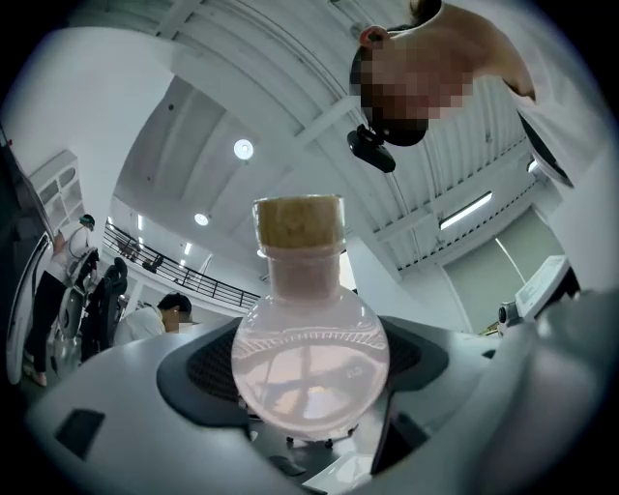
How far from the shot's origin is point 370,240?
221.1 cm

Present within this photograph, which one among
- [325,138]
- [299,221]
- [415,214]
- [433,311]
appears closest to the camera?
[299,221]

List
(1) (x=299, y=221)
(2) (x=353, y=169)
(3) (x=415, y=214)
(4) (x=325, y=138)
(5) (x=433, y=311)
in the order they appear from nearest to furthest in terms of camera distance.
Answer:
(1) (x=299, y=221) < (4) (x=325, y=138) < (2) (x=353, y=169) < (3) (x=415, y=214) < (5) (x=433, y=311)

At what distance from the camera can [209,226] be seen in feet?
18.606

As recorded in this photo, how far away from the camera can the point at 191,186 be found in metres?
4.512

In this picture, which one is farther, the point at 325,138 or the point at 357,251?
the point at 357,251

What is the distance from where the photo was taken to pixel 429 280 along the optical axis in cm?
288.8

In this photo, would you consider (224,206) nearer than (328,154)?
No

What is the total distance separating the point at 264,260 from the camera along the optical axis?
23.379ft

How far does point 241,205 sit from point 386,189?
5238 mm

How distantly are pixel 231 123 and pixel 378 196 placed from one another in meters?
4.677

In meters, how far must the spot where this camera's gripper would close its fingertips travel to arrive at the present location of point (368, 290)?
4.295

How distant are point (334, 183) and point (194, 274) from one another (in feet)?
20.188

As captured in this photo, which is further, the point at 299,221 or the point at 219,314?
the point at 219,314

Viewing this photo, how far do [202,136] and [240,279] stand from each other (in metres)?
5.749

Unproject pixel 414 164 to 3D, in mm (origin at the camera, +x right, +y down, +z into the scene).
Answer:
(1345, -1055, 1469)

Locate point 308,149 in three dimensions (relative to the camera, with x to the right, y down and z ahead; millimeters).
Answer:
(1, -973, 1283)

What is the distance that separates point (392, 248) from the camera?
108.32 inches

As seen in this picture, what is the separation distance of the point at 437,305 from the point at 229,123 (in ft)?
24.031

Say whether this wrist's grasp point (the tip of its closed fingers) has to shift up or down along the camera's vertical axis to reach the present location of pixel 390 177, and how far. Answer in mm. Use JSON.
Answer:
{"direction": "up", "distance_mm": 951}

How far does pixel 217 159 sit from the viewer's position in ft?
13.248

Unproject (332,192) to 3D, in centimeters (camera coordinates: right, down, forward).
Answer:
(27.6, -63.1, 159.9)

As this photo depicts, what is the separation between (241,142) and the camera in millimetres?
3081

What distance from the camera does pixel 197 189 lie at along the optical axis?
4675 mm

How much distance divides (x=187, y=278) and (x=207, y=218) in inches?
94.20

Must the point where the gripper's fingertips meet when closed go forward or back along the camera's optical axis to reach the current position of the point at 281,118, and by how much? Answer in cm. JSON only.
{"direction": "forward", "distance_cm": 101.8}

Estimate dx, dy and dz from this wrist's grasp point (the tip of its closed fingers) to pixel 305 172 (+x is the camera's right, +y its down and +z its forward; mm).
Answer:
(-37, -826, 1290)
